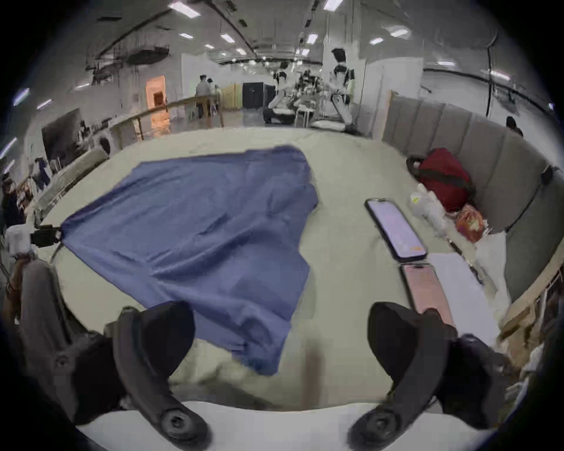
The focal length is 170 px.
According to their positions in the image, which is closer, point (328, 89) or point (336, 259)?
point (336, 259)

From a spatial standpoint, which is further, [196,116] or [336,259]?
[196,116]

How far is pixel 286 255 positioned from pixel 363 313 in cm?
12.3

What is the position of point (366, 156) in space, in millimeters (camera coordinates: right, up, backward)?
(337, 277, -575)

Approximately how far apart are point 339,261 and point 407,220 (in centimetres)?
19.9

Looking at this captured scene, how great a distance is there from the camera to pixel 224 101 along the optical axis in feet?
19.29

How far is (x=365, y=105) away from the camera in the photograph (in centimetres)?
262.1

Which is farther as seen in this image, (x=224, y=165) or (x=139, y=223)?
(x=224, y=165)

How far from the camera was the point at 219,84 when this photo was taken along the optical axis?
521.3cm

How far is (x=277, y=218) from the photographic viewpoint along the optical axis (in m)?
0.26

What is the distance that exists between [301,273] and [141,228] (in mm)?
295

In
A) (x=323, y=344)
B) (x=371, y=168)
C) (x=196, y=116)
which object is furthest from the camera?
(x=196, y=116)

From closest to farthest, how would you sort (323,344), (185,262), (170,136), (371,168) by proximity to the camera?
(323,344)
(185,262)
(371,168)
(170,136)

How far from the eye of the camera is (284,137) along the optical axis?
0.70 m

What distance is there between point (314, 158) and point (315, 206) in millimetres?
264

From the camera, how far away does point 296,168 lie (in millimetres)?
395

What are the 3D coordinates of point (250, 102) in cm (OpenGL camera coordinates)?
(-146.2, 566.7, -625.7)

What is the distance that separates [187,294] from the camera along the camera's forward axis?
16.0 centimetres

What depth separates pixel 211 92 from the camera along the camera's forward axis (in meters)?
4.02

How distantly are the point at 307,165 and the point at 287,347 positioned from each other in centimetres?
40.3

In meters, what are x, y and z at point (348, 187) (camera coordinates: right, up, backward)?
(0.159, 0.090, -0.371)

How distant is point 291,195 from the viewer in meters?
0.30

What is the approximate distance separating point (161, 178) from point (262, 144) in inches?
15.57
